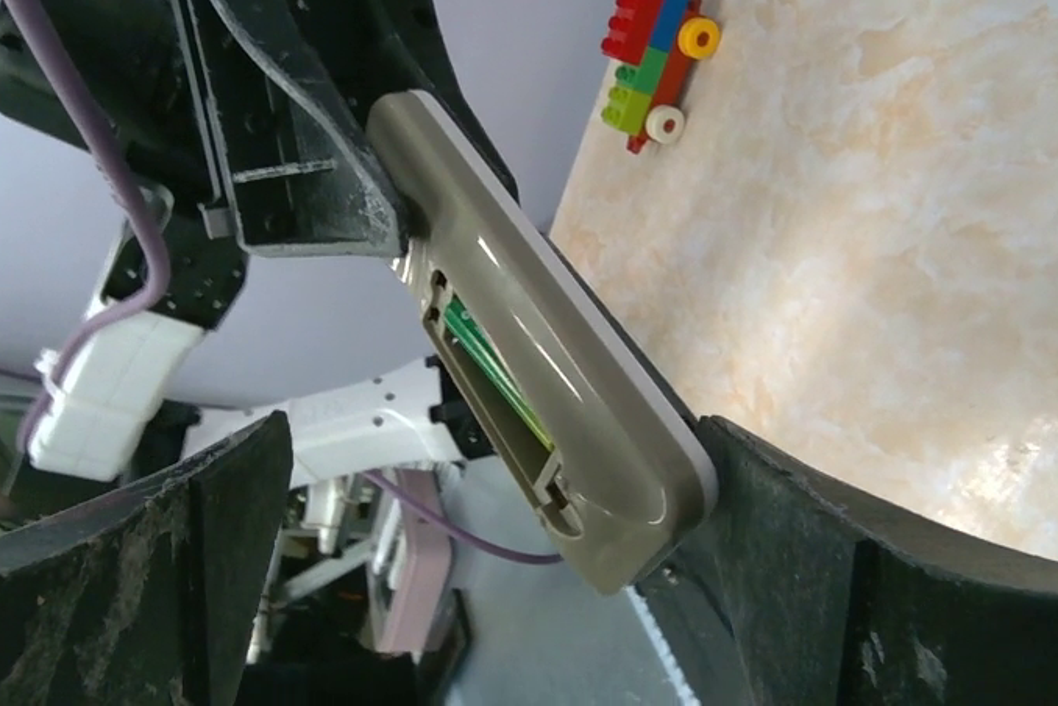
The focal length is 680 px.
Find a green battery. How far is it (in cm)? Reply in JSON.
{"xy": [462, 324], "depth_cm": 15.7}
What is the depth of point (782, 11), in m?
0.43
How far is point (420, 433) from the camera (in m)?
0.46
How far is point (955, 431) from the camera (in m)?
0.29
